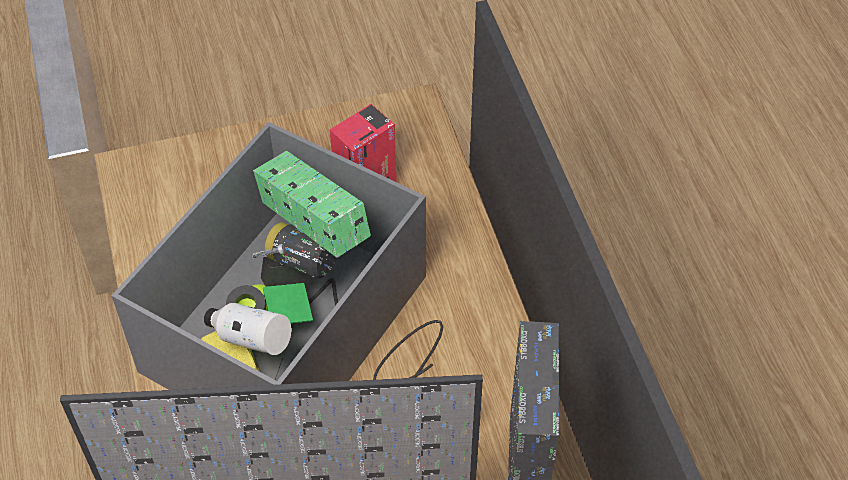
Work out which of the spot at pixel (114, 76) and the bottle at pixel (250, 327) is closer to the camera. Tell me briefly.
The bottle at pixel (250, 327) is closest.
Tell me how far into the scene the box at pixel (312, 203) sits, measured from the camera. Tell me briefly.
Around 2.01 meters.
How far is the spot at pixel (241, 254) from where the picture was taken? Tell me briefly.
Looks like 2.25 meters.
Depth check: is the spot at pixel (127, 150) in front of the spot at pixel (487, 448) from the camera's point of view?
no
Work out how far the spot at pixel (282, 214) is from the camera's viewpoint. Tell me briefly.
The depth is 2.10 meters.
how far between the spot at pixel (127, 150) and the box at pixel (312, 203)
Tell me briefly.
Roughly 0.54 meters in a straight line.
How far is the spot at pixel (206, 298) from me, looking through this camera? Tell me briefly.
It's about 2.20 meters away.
